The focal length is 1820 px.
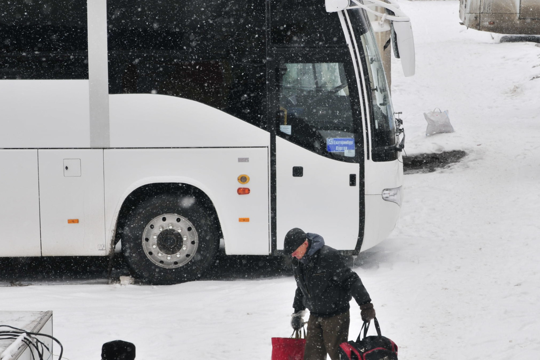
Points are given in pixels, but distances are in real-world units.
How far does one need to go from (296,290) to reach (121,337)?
81.2 inches

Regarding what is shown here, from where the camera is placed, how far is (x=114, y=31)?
65.2ft

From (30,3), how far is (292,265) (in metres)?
6.66

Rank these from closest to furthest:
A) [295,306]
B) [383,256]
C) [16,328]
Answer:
[16,328]
[295,306]
[383,256]

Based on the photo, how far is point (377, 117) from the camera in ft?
66.8

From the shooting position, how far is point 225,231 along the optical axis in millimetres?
20570

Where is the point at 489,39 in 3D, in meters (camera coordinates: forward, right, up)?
(56.33, 6.81, 4.35)

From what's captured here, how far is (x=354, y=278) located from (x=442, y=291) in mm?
6337

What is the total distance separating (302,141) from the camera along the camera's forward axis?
66.5ft

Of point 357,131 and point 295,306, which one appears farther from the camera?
point 357,131

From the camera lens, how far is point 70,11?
781 inches

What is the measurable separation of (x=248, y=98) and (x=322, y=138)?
3.15ft

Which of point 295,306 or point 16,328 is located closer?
point 16,328

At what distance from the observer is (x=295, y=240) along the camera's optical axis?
44.2 feet

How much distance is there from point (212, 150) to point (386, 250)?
4071 millimetres

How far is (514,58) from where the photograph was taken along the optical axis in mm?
50095

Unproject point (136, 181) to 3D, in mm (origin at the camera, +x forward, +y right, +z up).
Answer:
(20202, -1479, -19)

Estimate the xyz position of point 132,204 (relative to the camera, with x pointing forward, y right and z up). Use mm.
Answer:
(20858, -1567, -279)

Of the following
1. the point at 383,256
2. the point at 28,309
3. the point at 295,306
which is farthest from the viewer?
the point at 383,256

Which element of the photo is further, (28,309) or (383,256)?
(383,256)

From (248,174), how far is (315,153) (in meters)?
0.78

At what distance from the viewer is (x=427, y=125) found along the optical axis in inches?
1502

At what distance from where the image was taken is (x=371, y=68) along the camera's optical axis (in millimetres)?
20364
